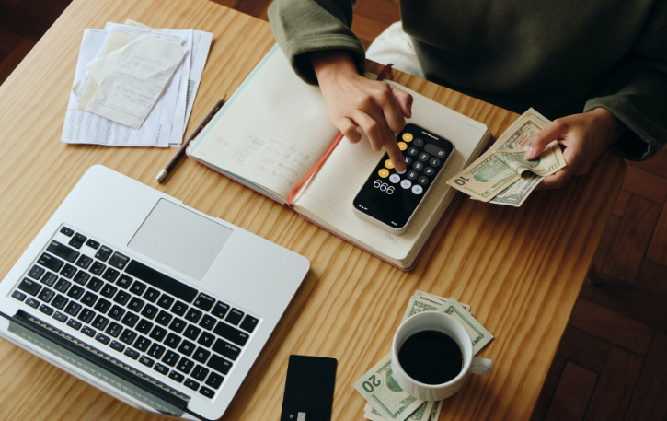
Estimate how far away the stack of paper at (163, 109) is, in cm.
77.0
